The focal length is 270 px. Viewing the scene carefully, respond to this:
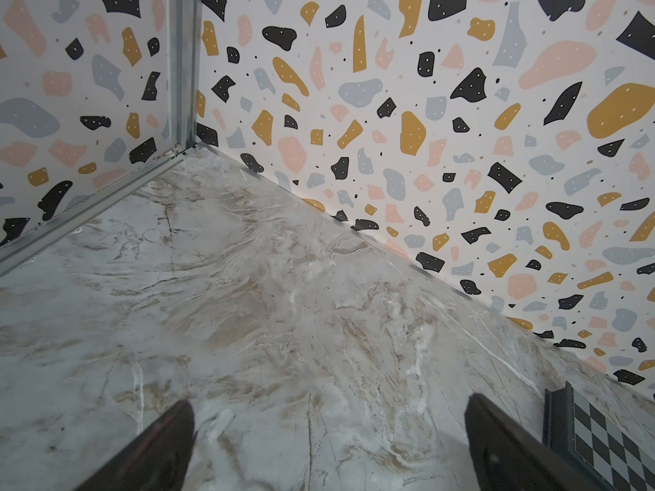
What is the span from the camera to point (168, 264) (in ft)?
1.111

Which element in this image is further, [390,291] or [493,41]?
[390,291]

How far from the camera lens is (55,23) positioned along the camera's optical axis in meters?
0.287

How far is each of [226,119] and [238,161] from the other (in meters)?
0.071

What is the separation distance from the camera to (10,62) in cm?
26.7

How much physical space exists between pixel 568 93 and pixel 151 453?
1.670 ft

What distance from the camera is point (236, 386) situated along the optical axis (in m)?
0.285

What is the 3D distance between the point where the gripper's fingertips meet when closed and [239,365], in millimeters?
237

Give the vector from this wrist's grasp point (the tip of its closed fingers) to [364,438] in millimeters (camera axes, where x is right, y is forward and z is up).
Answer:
(40, 207, -148)

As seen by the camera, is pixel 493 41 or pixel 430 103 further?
pixel 430 103

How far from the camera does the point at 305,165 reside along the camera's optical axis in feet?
1.668

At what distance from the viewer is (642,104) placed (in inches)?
13.44

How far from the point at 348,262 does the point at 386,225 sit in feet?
0.414

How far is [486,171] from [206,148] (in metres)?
0.495

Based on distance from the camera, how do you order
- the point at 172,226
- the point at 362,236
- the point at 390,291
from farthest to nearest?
the point at 362,236 > the point at 390,291 > the point at 172,226

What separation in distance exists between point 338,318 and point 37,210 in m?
0.403

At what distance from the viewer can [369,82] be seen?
0.404 metres

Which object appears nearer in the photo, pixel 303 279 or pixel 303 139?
pixel 303 279

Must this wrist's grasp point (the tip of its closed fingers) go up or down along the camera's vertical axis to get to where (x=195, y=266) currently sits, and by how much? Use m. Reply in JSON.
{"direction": "up", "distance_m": 0.027}

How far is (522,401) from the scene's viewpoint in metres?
0.421

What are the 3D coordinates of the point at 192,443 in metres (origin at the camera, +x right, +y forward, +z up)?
(-0.046, 0.093, -0.063)

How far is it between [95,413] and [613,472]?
0.613 m

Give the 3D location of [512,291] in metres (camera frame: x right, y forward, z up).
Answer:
(0.372, 0.546, -0.087)

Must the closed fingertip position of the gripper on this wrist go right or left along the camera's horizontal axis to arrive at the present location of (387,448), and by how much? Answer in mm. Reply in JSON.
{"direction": "right", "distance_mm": 66}

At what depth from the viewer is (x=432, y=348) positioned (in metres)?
0.418

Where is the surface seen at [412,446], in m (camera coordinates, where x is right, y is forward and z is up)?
(0.100, 0.316, -0.220)

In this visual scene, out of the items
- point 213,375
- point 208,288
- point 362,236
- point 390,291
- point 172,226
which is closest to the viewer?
point 213,375
